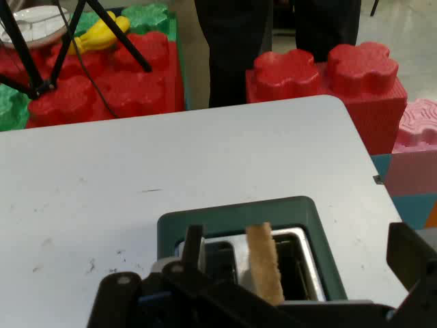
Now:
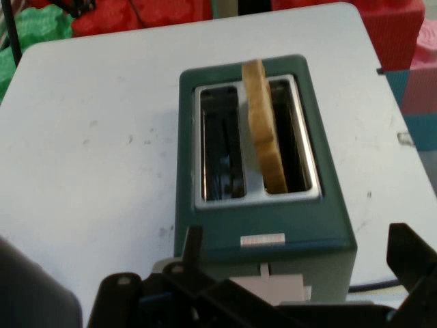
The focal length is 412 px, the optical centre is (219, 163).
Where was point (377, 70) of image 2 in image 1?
[375, 177]
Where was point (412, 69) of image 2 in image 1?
[394, 153]
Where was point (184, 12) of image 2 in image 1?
[155, 96]
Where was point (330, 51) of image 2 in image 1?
[319, 152]
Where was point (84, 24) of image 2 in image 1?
[43, 106]
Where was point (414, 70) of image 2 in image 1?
[396, 154]
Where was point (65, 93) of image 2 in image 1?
[15, 200]
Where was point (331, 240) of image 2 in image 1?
out of view
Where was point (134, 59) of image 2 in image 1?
[99, 156]
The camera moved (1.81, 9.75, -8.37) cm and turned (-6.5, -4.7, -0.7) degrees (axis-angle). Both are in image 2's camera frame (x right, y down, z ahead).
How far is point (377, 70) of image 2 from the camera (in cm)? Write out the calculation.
Match in image 1: (375, 177)
Lens distortion: small
Corrected for the turn = (375, 177) rotated by (6.5, 4.7, 0.7) degrees = (416, 132)
Shift in y = 132 - 70 = 62 px
Pixels from centre = 132 - 163 = -31 px
Depth = (focal length * move down - pixels from centre * move ahead) / shift = (412 * 9.75 - (-31) * (-8.37)) / 62 = (4017 - 259.47) / 62 = 3757.53 / 62 = 60.6 cm
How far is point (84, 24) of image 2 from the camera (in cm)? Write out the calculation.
Match in image 1: (43, 106)
Lens distortion: small
Corrected for the turn = (43, 106) rotated by (6.5, 4.7, 0.7) degrees = (79, 58)
Shift in y = 58 - 24 = 34 px
Pixels from centre = 58 - 163 = -105 px
Depth = (focal length * move down - pixels from centre * move ahead) / shift = (412 * 9.75 - (-105) * (-8.37)) / 34 = (4017 - 878.85) / 34 = 3138.15 / 34 = 92.3 cm
